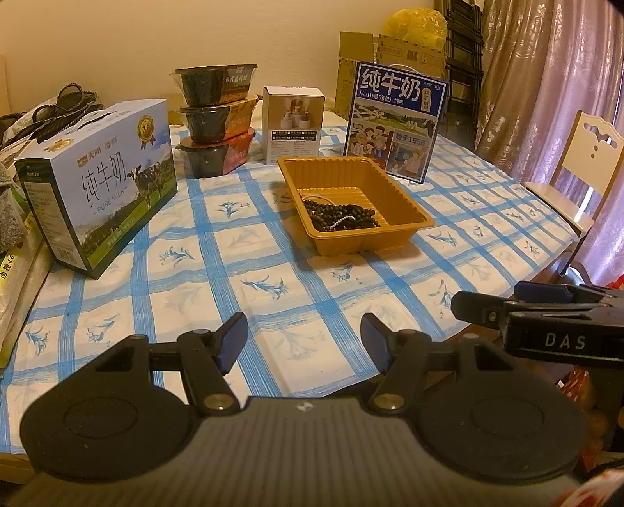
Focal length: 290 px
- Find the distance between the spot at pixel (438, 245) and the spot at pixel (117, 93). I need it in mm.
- 1384 mm
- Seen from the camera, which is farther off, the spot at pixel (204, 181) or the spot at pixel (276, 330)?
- the spot at pixel (204, 181)
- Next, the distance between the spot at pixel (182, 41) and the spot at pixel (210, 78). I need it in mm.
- 855 mm
